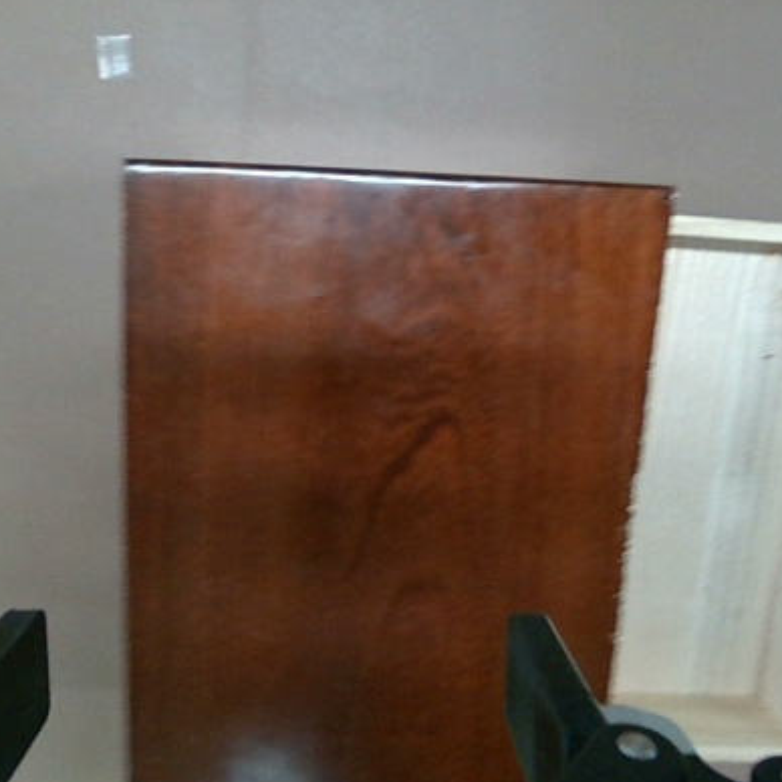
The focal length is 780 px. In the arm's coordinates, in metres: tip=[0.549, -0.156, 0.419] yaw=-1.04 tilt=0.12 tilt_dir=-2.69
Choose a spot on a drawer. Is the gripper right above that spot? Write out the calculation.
Drawer: at (746, 470)
Where the gripper would land: (311, 371)
Offset right in the image ≈ 0.268 m
Offset up in the image ≈ -0.096 m
Image right, in the arm's axes = (cos(yaw), sin(yaw)) = (cos(-1.04), sin(-1.04)) = (0.506, -0.862)
Image up, in the arm's axes = (-sin(yaw), cos(yaw)) = (0.862, 0.506)
Move = offset right * image right + offset up * image up = 0.268 * (0.506, -0.862) + (-0.096) * (0.862, 0.506) = (0.053, -0.280) m
New position = tip + move = (0.549, -0.156) + (0.053, -0.280) = (0.602, -0.436) m
Distance to move = sqrt(0.053^2 + (-0.280)^2) = 0.285 m
Lined up (within 0.02 m)? 0.285 >= 0.02, so no
